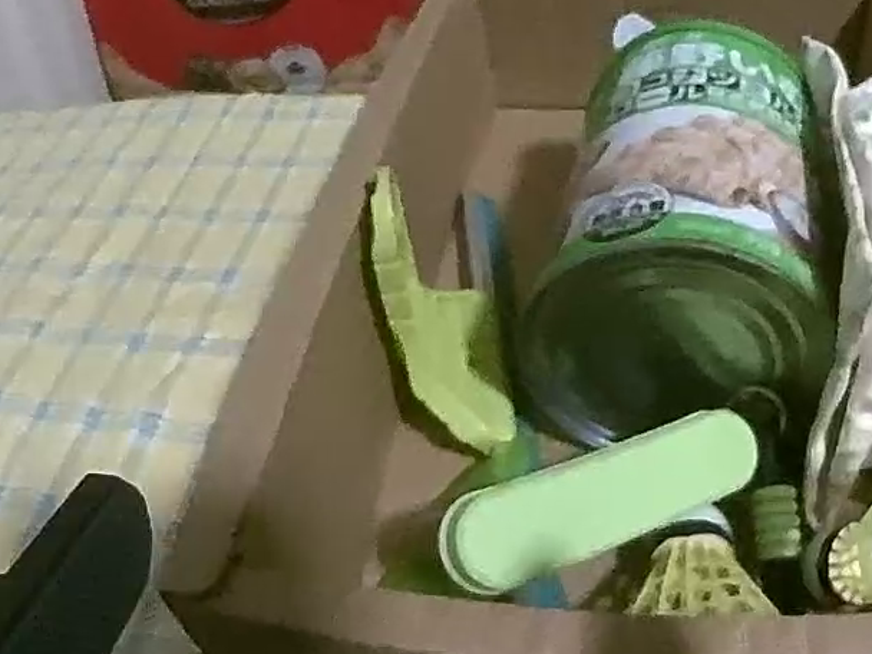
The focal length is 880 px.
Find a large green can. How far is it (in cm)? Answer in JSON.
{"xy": [683, 238], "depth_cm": 24.1}
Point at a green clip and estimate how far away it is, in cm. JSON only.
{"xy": [432, 339], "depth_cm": 30.3}
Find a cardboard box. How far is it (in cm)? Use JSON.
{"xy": [310, 281], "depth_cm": 25.1}
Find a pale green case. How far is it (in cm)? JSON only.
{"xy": [604, 496], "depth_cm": 23.2}
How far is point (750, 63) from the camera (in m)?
0.324
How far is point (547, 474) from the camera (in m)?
0.230
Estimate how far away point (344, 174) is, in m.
0.294
